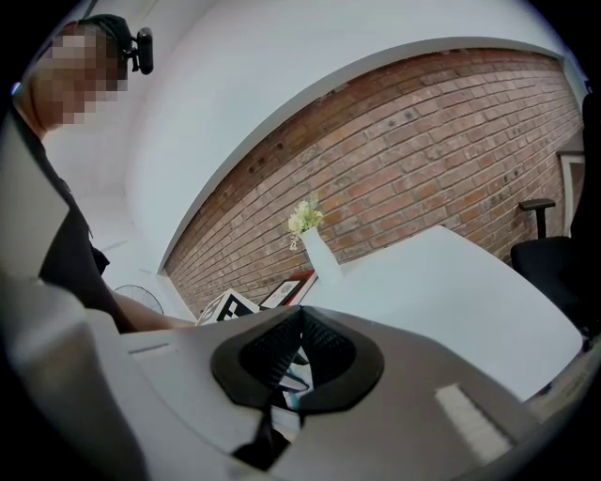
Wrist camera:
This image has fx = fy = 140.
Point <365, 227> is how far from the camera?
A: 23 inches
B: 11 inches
A
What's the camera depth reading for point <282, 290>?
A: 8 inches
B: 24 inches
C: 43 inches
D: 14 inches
B
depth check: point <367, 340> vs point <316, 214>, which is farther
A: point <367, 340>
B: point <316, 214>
B
